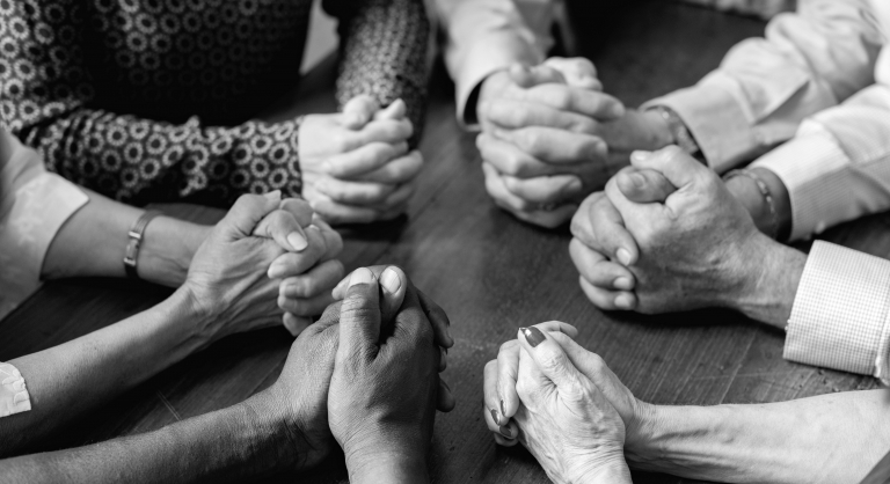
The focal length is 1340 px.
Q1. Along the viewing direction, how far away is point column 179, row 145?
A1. Somewhere near 1043 millimetres.

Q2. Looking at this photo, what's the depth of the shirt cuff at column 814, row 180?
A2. It's 1004 millimetres away.

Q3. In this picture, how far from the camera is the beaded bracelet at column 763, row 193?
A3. Looks like 1003 millimetres.

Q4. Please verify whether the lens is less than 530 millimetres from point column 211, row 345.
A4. nope

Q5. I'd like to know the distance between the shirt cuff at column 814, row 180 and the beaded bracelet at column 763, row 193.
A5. Just about 40 millimetres.

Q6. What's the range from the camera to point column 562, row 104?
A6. 1024 millimetres or so.

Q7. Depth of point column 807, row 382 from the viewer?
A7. Depth: 916 millimetres.

